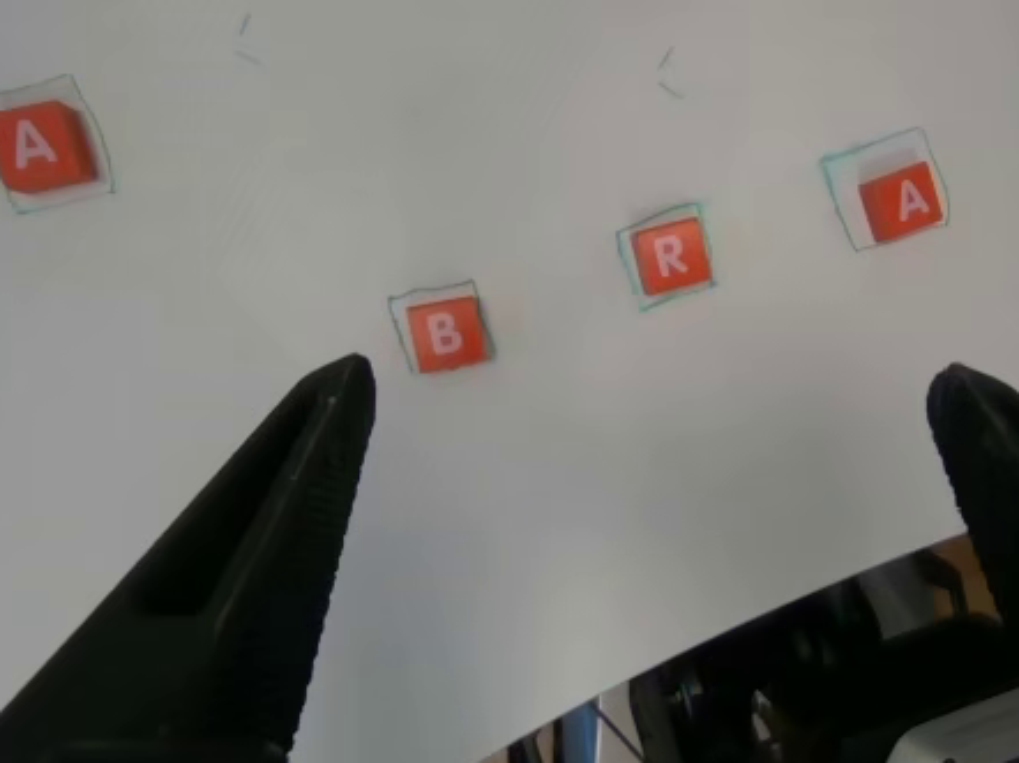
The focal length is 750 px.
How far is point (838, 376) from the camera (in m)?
0.37
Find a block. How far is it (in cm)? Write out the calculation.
Pixel: (35, 134)
Edges: (30, 104), (47, 190)
Apparent span = √((47 − 30)² + (190 − 104)²) = 88 px
Actual span ≈ 3.3 cm
Distance = focal length × actual span / apparent span = 750 × 3.3 / 88 = 28.1 cm
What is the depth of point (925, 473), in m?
0.39
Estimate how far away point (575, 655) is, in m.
0.37
